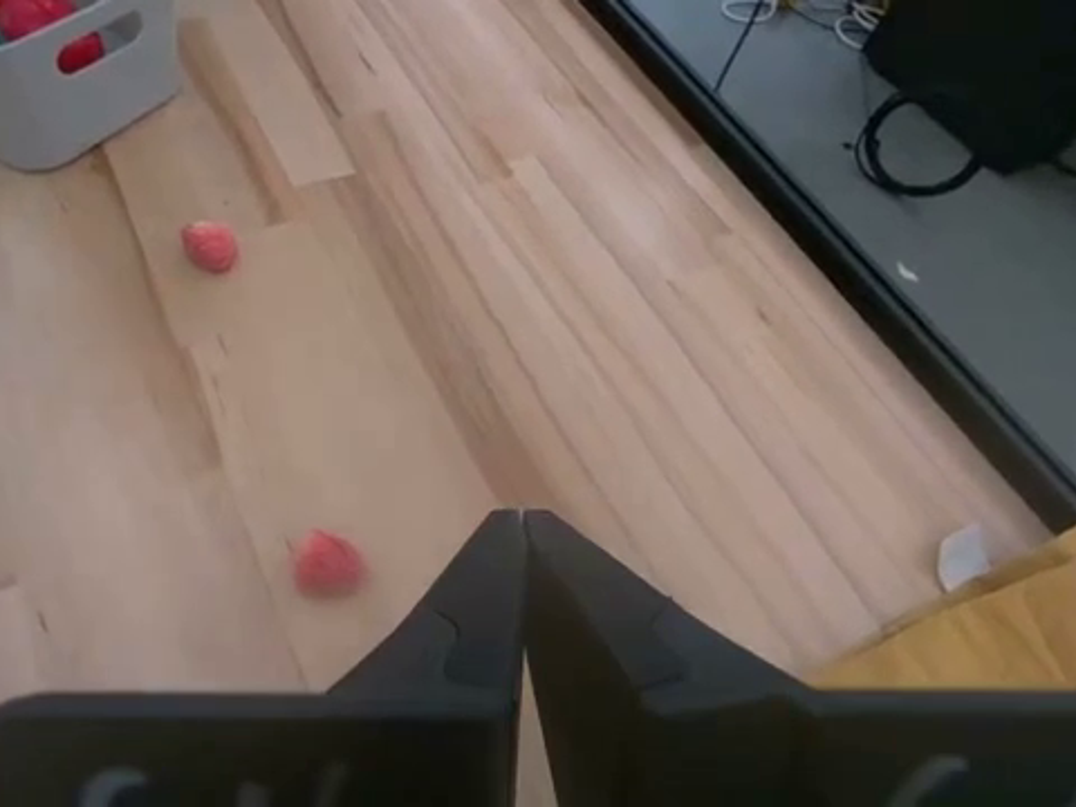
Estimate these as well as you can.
Grasp planning: width of the red strawberry at column 328, row 559?
(A) 0.054 m
(B) 0.029 m
B
